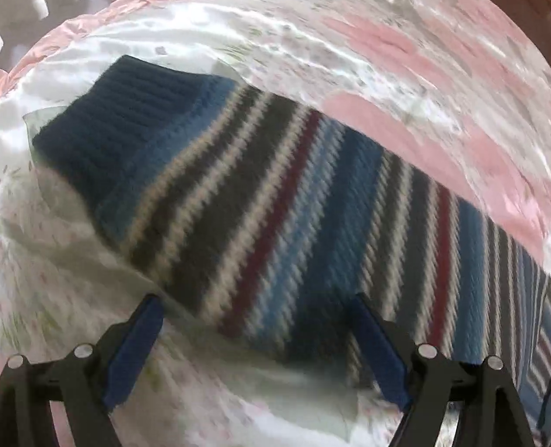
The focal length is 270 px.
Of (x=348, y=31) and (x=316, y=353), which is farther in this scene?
(x=348, y=31)

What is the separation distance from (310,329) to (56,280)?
11.0 cm

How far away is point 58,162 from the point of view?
9.7 centimetres

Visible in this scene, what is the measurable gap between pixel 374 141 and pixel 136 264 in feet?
0.487

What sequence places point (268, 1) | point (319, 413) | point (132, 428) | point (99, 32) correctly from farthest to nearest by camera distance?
point (268, 1) → point (99, 32) → point (319, 413) → point (132, 428)

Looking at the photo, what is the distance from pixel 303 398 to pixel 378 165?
130 millimetres

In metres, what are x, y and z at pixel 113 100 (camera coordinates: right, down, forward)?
(-0.089, -0.070, 0.117)

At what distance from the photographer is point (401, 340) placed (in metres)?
0.077

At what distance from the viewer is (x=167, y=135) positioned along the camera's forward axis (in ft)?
0.384

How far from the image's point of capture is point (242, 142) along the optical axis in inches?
5.06

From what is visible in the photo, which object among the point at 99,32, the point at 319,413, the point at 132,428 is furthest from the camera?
the point at 99,32

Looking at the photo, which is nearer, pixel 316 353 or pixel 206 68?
pixel 316 353

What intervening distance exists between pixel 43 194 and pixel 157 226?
0.214 feet

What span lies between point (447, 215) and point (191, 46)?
20.8 centimetres

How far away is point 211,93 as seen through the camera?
0.136 m

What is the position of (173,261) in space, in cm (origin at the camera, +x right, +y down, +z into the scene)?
(-3.9, 1.5, 9.7)

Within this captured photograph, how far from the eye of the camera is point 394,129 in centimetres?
17.0

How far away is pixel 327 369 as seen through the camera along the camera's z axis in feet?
0.325

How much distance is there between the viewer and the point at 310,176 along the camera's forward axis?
131mm

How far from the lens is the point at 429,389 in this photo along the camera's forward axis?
5.2 cm

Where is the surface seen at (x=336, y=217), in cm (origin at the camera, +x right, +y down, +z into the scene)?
(2.9, -0.3, 12.6)

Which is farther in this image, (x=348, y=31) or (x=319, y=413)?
(x=348, y=31)

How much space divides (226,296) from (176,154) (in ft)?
0.224
